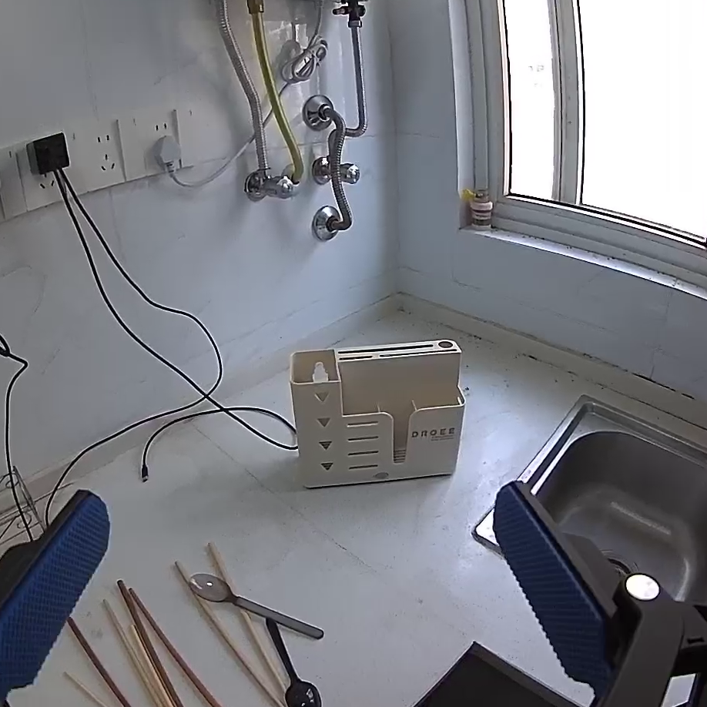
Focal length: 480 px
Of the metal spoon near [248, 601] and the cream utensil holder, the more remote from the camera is the cream utensil holder.
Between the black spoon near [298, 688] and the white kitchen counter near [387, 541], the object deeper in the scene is the white kitchen counter.
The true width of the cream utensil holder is 208 mm.
